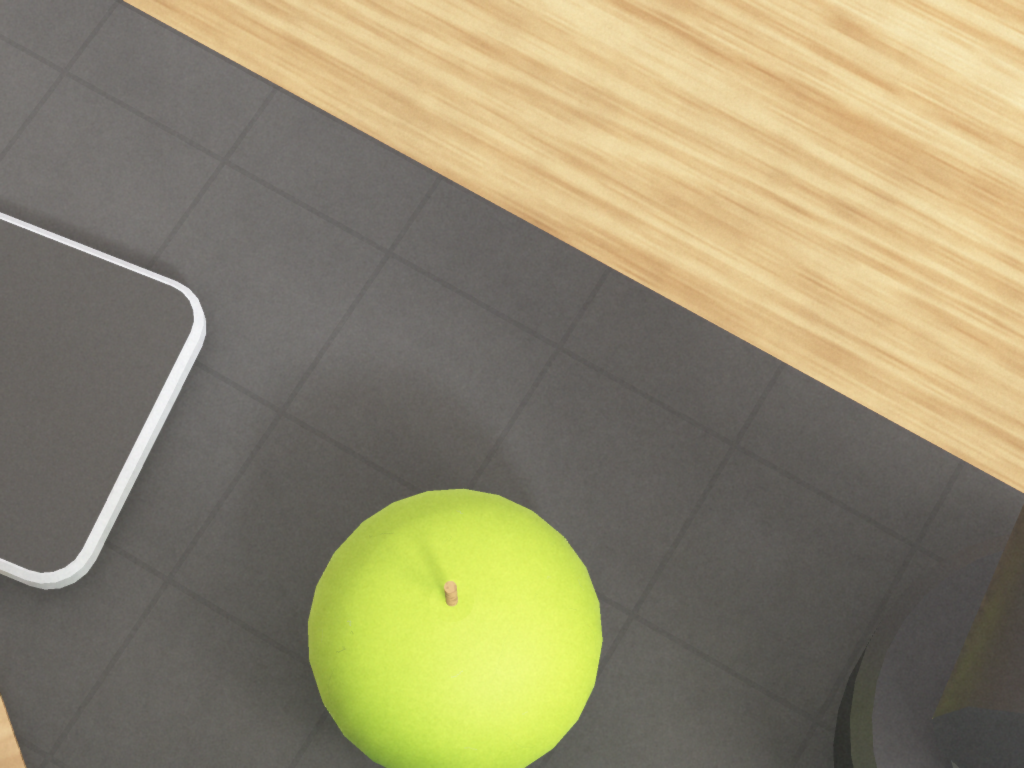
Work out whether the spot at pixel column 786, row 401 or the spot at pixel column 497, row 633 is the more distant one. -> The spot at pixel column 786, row 401.
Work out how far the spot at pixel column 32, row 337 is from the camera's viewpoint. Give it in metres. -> ~0.533 m.
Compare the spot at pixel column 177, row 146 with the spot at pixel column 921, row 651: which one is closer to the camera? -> The spot at pixel column 921, row 651.
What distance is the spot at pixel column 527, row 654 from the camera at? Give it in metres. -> ~0.463 m.
